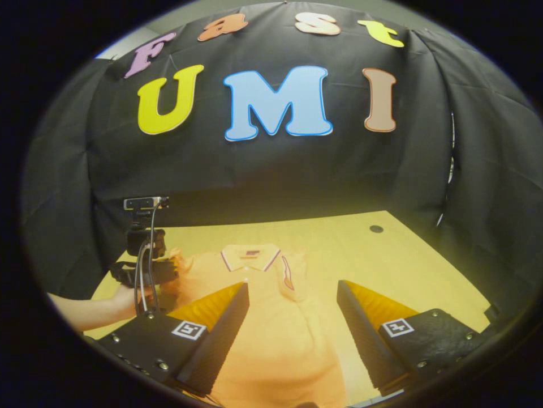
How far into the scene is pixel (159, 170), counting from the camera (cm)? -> About 58.7 cm.
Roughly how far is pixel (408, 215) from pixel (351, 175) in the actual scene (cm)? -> Around 35.5 cm.
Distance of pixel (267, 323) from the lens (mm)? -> Its depth is about 285 mm.
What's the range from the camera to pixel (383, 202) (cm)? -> The depth is 67.4 cm.
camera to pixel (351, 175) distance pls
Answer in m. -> The depth is 0.614 m.
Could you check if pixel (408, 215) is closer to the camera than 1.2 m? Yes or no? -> Yes
